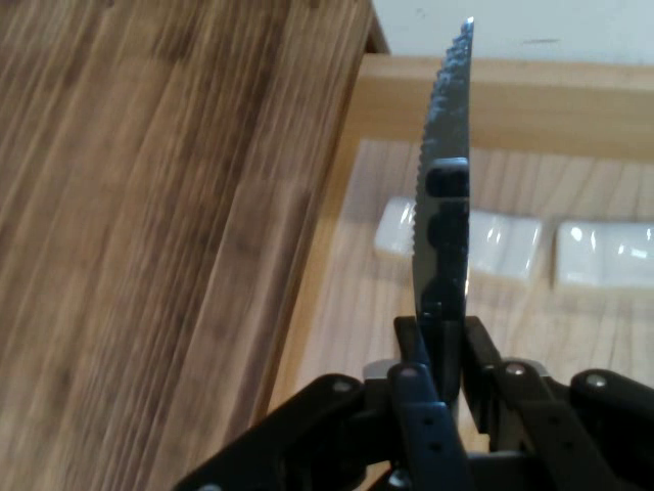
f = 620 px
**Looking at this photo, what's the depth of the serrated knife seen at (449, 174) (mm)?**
154

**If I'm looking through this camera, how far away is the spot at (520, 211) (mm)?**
424

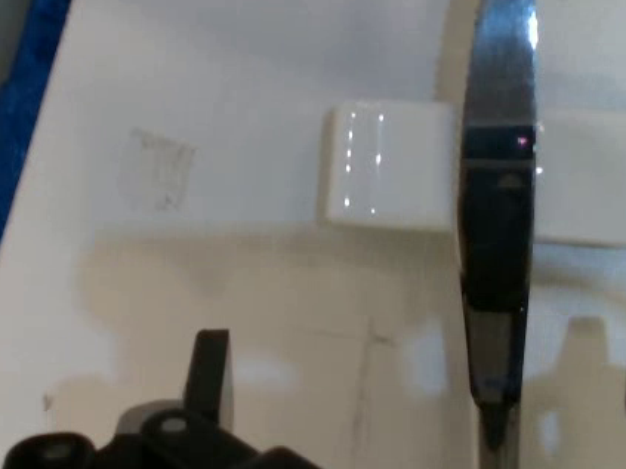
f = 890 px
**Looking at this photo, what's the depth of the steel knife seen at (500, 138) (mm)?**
199

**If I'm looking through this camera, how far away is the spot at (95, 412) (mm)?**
243

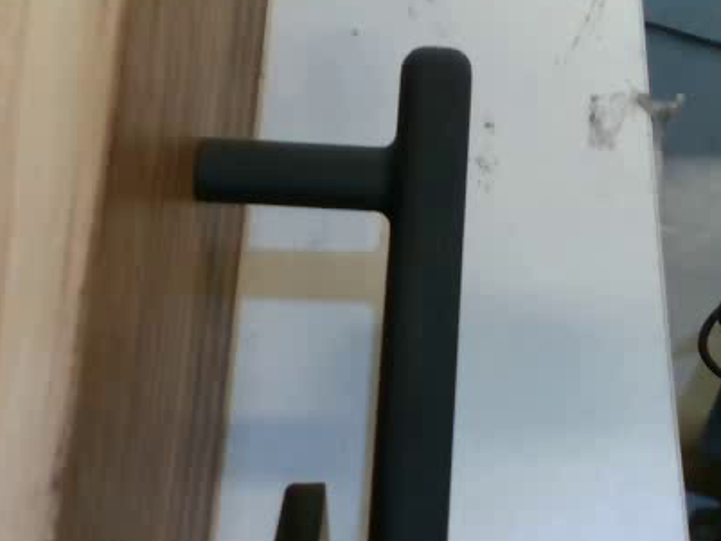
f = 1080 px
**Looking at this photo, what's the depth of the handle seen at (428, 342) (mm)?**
203

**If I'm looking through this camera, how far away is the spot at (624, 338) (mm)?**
271

